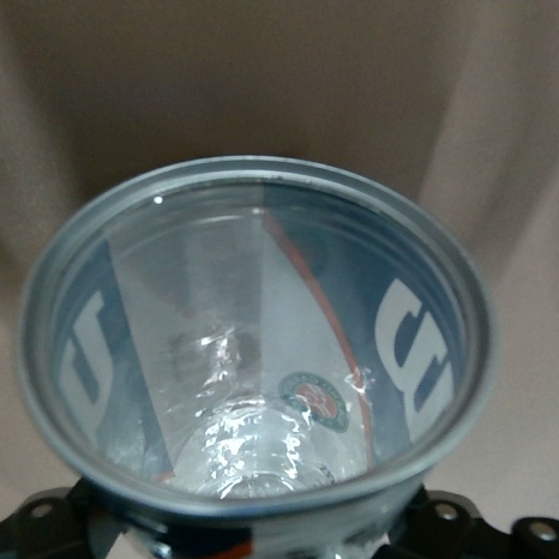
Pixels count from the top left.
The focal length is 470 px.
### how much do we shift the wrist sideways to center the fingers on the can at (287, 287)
right: 1.1 centimeters

